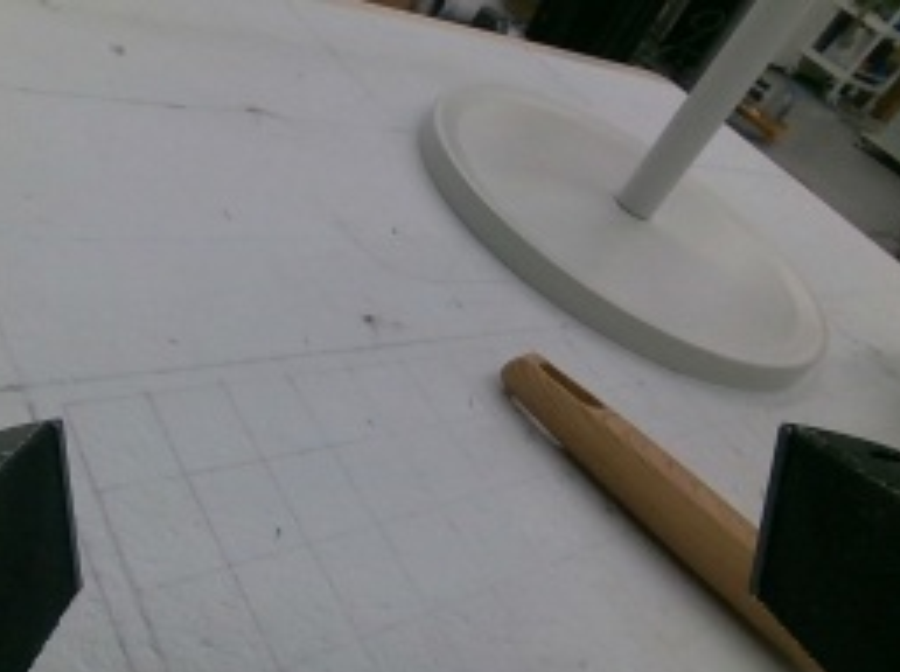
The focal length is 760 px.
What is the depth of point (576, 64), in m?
0.556
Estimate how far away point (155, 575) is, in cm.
14.9
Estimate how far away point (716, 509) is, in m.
0.207
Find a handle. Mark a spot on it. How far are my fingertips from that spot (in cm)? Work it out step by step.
Where the fingertips would meet: pixel (404, 470), depth ≈ 11.4 cm
Handle: pixel (649, 488), depth ≈ 21.1 cm
Ahead = object depth − fingertip depth = 21.1 − 11.4 = 9.7 cm
Right of the fingertips ≈ 7.6 cm
Down from the fingertips ≈ 1.1 cm
Straight-line distance = √(ahead² + right² + down²) = √(9.7² + 7.6² + 1.1²) = 12.4 cm
